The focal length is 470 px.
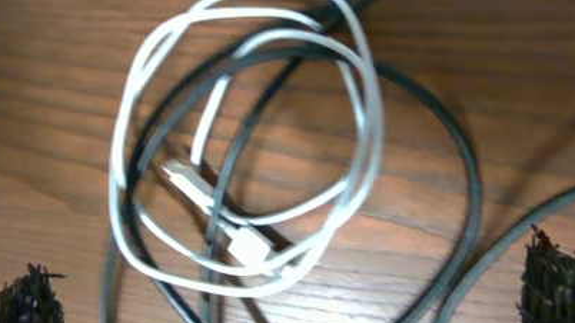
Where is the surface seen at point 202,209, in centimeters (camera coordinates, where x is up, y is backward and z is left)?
(-2.1, -20.7, 3.8)

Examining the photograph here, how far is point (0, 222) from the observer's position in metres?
0.24

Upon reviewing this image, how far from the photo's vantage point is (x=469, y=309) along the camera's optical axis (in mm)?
177

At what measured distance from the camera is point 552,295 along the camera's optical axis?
3.31 inches

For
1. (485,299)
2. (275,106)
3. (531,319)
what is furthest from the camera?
(275,106)

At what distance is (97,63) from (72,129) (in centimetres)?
3.5

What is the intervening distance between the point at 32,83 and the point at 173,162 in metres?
0.09

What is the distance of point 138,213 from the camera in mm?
215

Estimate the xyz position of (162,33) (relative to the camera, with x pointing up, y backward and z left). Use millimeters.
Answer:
(60, -213, 58)

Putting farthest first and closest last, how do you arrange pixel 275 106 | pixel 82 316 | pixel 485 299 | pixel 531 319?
pixel 82 316 → pixel 275 106 → pixel 485 299 → pixel 531 319

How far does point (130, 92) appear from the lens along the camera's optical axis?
21.0cm

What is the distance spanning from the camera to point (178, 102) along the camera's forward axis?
0.693ft

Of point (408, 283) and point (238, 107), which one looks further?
point (238, 107)

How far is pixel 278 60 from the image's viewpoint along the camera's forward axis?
0.653 feet

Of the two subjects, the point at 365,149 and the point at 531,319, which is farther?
the point at 365,149

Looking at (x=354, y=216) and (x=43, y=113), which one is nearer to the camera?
(x=354, y=216)

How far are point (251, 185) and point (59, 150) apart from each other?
103 mm

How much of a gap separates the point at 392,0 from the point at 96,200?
0.16 meters

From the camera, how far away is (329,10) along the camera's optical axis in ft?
0.63

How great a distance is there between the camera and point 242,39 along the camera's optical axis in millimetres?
204

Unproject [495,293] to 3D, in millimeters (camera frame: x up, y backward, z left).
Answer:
(-49, -175, -77)

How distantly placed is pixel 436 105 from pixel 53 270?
195mm

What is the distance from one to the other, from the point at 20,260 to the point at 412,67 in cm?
21.0
